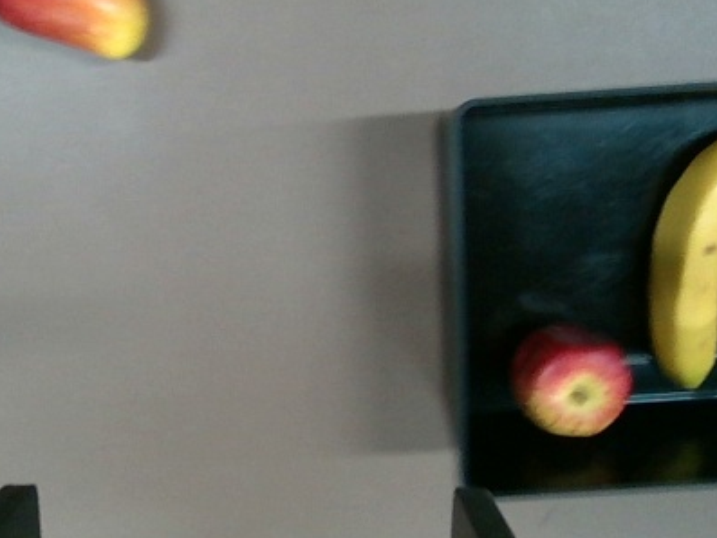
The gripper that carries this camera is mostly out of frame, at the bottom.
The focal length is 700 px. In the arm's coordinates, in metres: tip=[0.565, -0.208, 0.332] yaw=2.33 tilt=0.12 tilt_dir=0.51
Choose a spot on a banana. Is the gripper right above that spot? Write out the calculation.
Banana: at (703, 208)
Where the gripper would land: (288, 252)
Gap right in the picture ≈ 0.264 m
Gap up in the picture ≈ 0.033 m
Picture right, in the arm's axes = (cos(yaw), sin(yaw)) = (cos(2.33), sin(2.33)) = (-0.688, 0.725)
Picture up, in the arm's axes = (-sin(yaw), cos(yaw)) = (-0.725, -0.688)
Move = gap right × picture right + gap up × picture up = 0.264 × (-0.688, 0.725) + 0.033 × (-0.725, -0.688) = (-0.206, 0.169) m
Goal = tip + move = (0.565, -0.208) + (-0.206, 0.169) = (0.359, -0.039) m
Distance to move = √((-0.206)² + 0.169²) = 0.266 m
Lined up (within 0.02 m)? 0.266 ≥ 0.02, so no
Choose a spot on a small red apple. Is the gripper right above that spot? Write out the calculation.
Small red apple: at (569, 374)
Where the gripper would land: (288, 252)
Gap right in the picture ≈ 0.179 m
Gap up in the picture ≈ -0.070 m
Picture right, in the arm's axes = (cos(yaw), sin(yaw)) = (cos(2.33), sin(2.33)) = (-0.688, 0.725)
Picture up, in the arm's axes = (-sin(yaw), cos(yaw)) = (-0.725, -0.688)
Move = gap right × picture right + gap up × picture up = 0.179 × (-0.688, 0.725) + (-0.070) × (-0.725, -0.688) = (-0.072, 0.178) m
Goal = tip + move = (0.565, -0.208) + (-0.072, 0.178) = (0.493, -0.030) m
Distance to move = √((-0.072)² + 0.178²) = 0.192 m
Lined up (within 0.02 m)? 0.192 ≥ 0.02, so no
